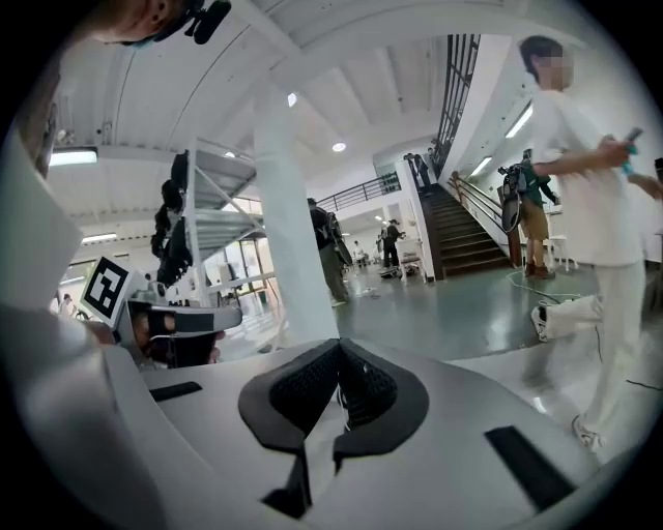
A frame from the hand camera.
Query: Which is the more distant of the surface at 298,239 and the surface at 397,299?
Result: the surface at 397,299
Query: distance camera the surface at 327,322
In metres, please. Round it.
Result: 1.0 m
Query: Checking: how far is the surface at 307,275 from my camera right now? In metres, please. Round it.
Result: 0.9 m
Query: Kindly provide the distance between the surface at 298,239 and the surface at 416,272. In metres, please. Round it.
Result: 3.0 m
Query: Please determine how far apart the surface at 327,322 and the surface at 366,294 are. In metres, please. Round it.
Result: 1.6 m
